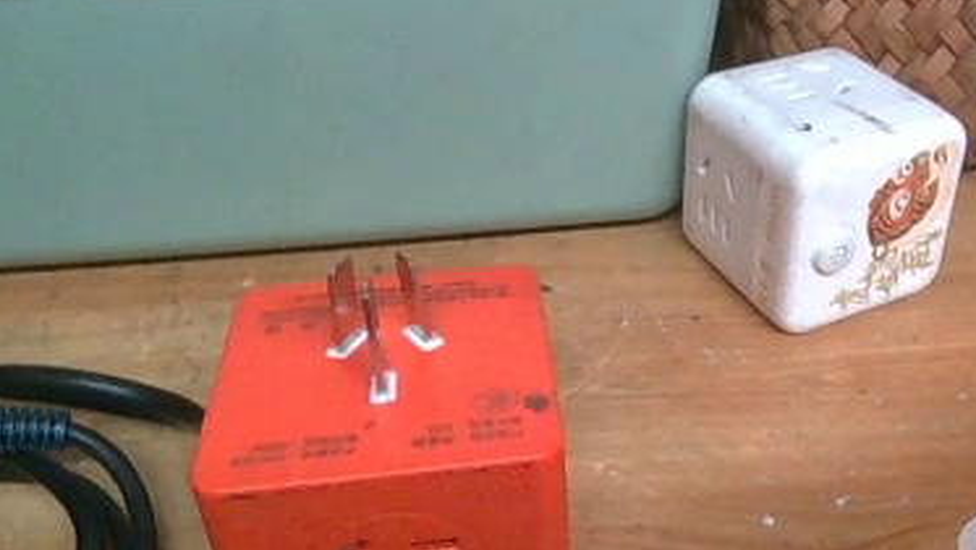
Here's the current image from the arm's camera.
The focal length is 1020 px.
### More than 4 centimetres wide: is that true of the small white cube at pixel (820, 166)?
Yes.

